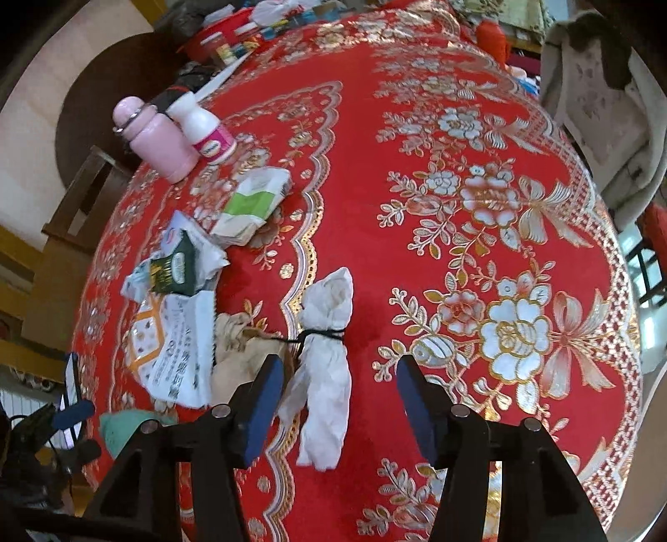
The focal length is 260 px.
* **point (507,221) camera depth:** 14.9 cm.
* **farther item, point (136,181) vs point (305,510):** Point (136,181).
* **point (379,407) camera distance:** 13.6 cm.
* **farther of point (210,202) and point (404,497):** Point (210,202).
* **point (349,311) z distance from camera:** 12.9 cm.
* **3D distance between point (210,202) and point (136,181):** 40.4 cm.
